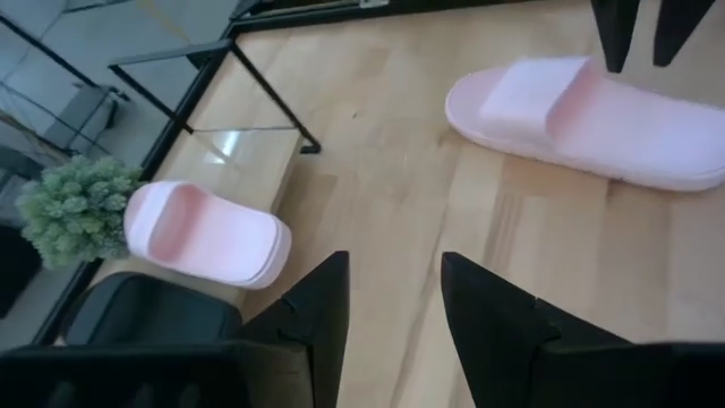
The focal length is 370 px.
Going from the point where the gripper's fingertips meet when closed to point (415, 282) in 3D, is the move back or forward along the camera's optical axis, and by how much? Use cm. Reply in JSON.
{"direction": "forward", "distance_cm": 25.1}

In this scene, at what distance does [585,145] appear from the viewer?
0.350 m

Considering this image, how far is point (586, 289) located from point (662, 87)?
0.226 m

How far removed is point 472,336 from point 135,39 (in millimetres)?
3747

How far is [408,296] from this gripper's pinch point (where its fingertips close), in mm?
258

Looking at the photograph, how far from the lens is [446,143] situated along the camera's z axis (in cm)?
42.4

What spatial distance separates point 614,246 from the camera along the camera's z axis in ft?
1.019

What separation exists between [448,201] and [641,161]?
175 mm

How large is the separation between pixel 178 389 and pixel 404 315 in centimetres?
32.9

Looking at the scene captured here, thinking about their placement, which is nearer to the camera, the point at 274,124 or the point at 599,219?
the point at 599,219

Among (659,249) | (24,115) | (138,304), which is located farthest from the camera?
(24,115)

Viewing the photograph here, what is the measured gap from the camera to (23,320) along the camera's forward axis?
6.185 ft

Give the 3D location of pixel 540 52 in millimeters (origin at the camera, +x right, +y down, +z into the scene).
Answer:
(209, -185, 433)

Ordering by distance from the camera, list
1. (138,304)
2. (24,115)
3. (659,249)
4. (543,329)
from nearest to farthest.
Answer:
(543,329) → (659,249) → (138,304) → (24,115)

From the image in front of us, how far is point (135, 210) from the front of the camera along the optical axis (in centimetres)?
43.1

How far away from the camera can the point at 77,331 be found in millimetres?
353

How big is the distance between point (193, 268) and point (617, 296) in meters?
0.385

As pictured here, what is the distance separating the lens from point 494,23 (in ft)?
1.583

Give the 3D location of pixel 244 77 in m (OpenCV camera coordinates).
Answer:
(-0.212, -0.227, 0.637)

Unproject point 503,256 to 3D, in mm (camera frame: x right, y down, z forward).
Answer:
(129, 45, 341)

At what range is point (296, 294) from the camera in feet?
0.252

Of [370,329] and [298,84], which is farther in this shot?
[298,84]

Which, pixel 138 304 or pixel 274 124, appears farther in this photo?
pixel 274 124

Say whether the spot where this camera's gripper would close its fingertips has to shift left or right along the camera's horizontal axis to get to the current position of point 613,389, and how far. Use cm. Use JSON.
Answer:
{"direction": "right", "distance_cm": 2.0}

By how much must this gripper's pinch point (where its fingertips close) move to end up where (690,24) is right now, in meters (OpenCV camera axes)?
(0.184, -0.129, 0.107)

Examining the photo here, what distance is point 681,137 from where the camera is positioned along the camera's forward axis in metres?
0.327

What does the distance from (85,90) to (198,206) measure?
2.993 m
